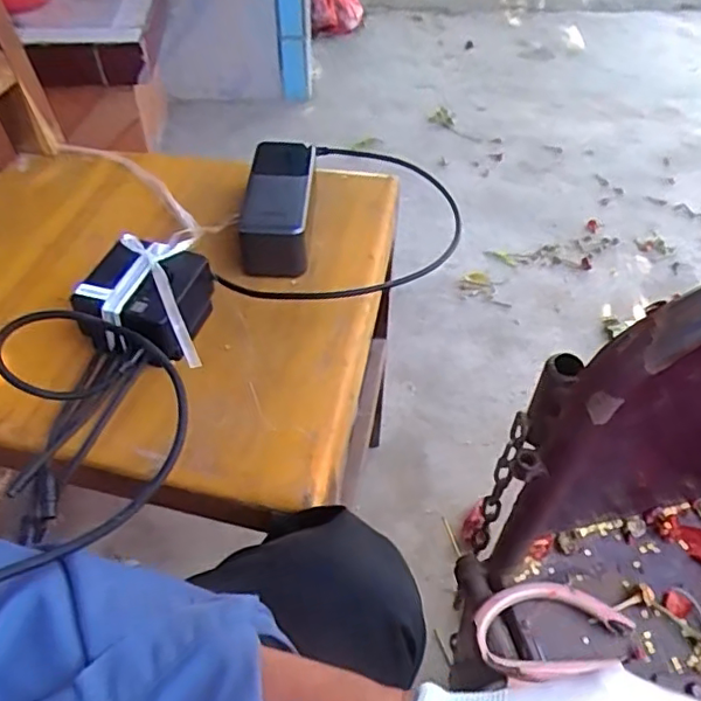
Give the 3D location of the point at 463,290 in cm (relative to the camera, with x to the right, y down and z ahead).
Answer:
(20.3, -10.8, 117.2)

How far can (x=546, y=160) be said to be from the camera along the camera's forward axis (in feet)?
4.721

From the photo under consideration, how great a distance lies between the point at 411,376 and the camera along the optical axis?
1.027 m

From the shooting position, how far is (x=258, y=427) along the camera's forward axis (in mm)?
452

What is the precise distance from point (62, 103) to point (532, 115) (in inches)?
40.06

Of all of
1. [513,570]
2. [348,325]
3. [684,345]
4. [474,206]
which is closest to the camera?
[684,345]

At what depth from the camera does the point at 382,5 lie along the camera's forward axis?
1836 mm

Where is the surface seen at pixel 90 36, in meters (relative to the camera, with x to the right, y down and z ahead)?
(-0.438, -0.529, 1.128)

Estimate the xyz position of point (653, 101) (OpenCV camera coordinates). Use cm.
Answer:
(73.6, -60.5, 158.4)

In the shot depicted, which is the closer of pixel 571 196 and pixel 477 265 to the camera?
pixel 477 265

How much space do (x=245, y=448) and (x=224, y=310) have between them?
12.9cm

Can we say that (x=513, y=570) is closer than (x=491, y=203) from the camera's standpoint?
Yes

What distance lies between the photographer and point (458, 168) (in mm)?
1408

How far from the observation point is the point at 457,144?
146.9 centimetres

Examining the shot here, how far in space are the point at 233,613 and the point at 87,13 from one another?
1.146m

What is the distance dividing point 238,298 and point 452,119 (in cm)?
114.0

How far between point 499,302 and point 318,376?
738 mm

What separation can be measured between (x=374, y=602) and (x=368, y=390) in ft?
1.271

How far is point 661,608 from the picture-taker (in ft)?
1.233

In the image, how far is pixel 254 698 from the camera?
0.874 feet

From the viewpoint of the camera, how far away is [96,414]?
0.438m

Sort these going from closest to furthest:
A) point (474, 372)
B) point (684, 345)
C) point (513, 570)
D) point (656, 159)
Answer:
point (684, 345), point (513, 570), point (474, 372), point (656, 159)

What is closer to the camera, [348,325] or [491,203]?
[348,325]
